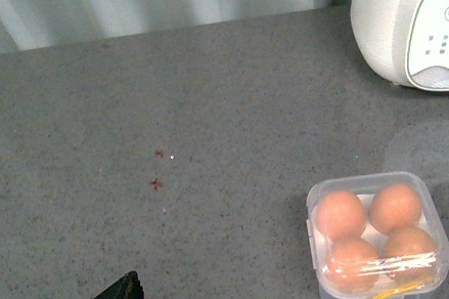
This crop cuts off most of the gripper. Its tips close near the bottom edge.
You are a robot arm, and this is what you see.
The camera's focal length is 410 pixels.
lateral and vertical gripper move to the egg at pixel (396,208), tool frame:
right: 9.2 centimeters / down: 9.9 centimeters
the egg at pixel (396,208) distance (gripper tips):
24.5 centimeters
